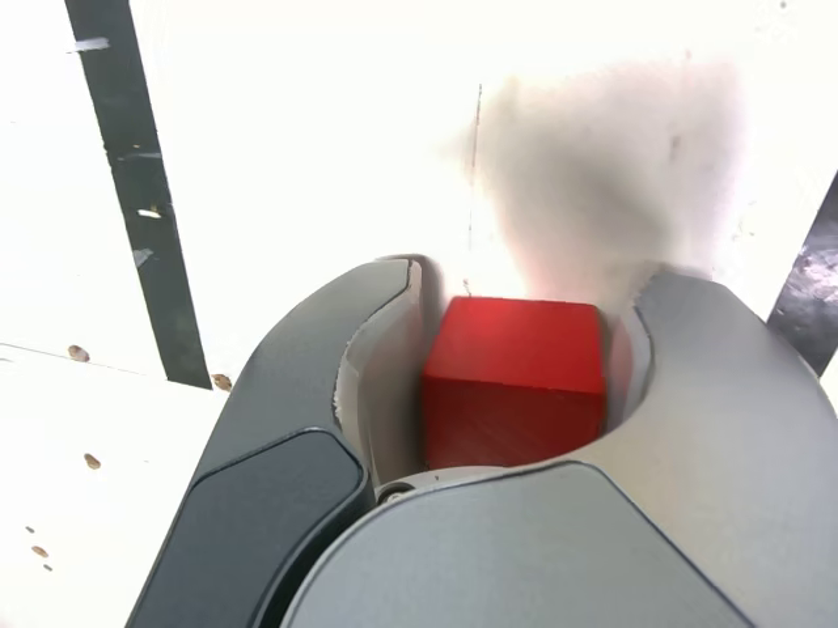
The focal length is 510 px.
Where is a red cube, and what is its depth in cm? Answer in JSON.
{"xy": [513, 382], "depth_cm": 11.1}
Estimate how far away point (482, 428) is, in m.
0.117
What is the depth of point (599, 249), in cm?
12.9
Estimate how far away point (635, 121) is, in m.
0.114
